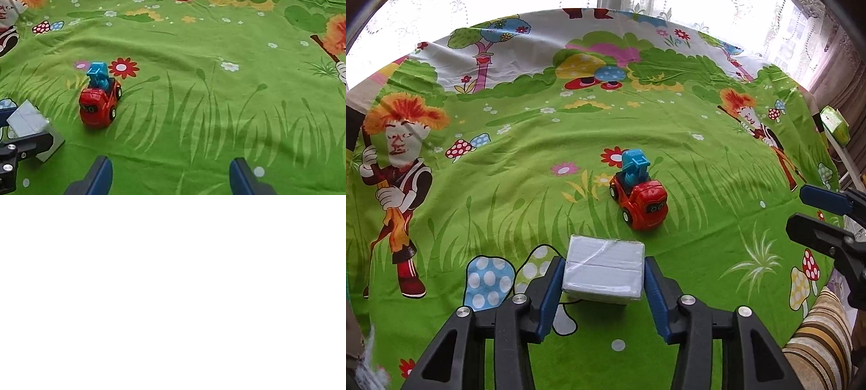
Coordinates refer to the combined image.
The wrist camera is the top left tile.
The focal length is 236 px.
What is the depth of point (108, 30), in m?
0.321
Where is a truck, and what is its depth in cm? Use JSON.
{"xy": [100, 102], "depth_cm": 21.2}
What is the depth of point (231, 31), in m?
0.300
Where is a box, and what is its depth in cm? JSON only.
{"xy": [31, 121], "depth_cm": 19.1}
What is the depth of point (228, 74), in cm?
25.6
